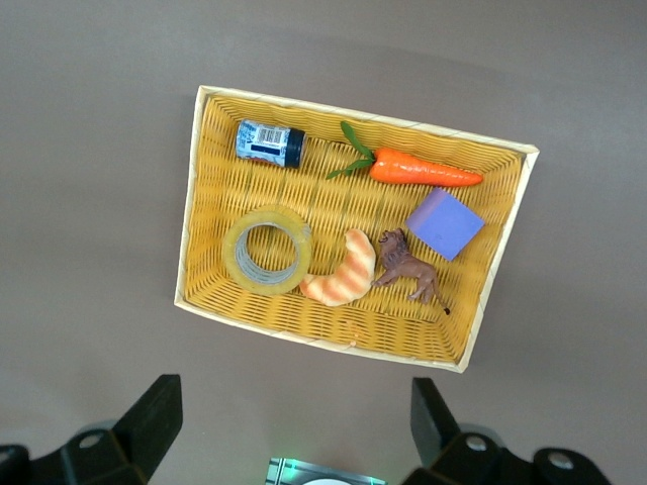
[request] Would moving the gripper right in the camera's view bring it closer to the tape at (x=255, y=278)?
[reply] no
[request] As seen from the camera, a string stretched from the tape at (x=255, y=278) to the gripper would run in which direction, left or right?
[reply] right
